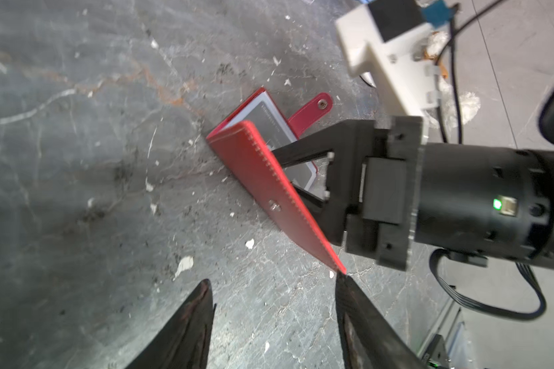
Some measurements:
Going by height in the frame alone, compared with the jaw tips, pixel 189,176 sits higher.
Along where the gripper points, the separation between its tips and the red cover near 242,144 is 1.9 inches.
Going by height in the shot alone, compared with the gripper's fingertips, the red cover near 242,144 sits higher.
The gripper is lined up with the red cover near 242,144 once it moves 0.7 inches left and 1.8 inches up.
